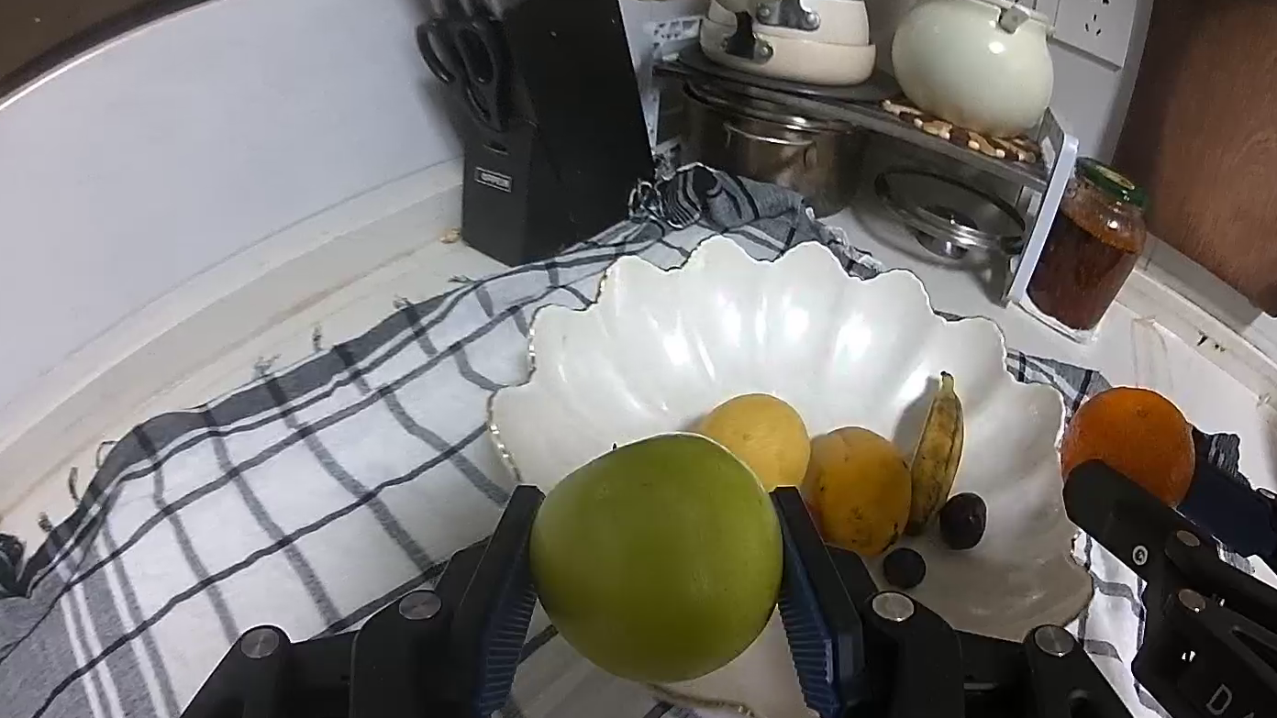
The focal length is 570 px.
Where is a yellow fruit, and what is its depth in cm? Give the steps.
Location: (757, 436)
Endpoints: (724, 402), (806, 472)
Span in the image = √((806 − 724)² + (472 − 402)²) = 108 px
True span ≈ 4.8 cm
Depth = focal length × true span / span in the image = 570 × 4.8 / 108 = 25.3 cm
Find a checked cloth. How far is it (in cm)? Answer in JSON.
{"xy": [248, 466], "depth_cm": 26.4}
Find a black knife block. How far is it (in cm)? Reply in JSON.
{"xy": [552, 108], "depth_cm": 36.8}
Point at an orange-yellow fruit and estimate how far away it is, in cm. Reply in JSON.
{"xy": [860, 484], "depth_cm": 23.7}
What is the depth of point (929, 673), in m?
0.057
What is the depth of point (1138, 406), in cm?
11.9
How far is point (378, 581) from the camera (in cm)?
23.0
